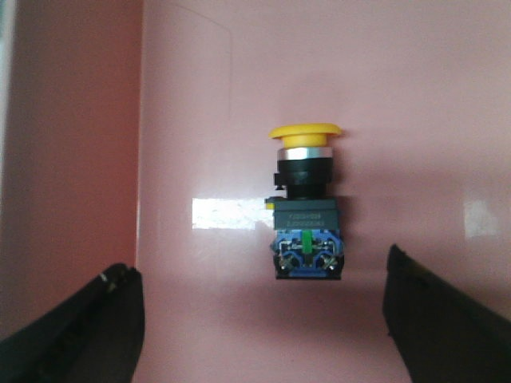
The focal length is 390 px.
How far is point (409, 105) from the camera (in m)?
0.221
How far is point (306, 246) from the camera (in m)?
0.197
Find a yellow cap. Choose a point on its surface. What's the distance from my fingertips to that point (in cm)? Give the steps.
Where the fingertips would meet: at (263, 290), depth ≈ 11.7 cm
Yellow cap: at (302, 135), depth ≈ 19.8 cm
Ahead = object depth - fingertip depth = 19.8 - 11.7 = 8.1 cm
Right of the fingertips ≈ 2.2 cm
Down from the fingertips ≈ -5.6 cm
Straight-line distance = sqrt(ahead^2 + right^2 + down^2) = sqrt(8.1^2 + 2.2^2 + (-5.6)^2) = 10.1 cm
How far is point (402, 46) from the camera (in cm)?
22.5
